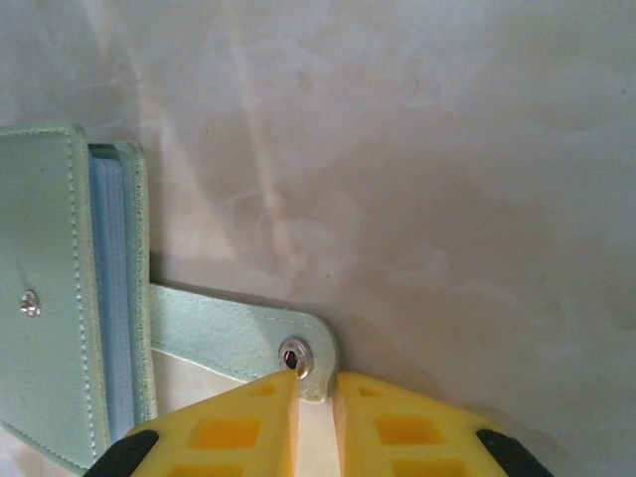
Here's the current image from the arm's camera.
Input: Straight-line distance, the metal snap @ (294, 355) to the narrow strap @ (219, 333)?
Output: 2.5 centimetres
Input: Of the surface at (420, 69) and the narrow strap @ (219, 333), which one is farther from the camera?
Output: Farther: the narrow strap @ (219, 333)
Input: How far away from the viewer does the metal snap @ (294, 355) sit?
Output: Roughly 9.5 centimetres.
Input: Quick one: depth of the surface at (163, 127)?
Output: I'd say 10.9 centimetres.
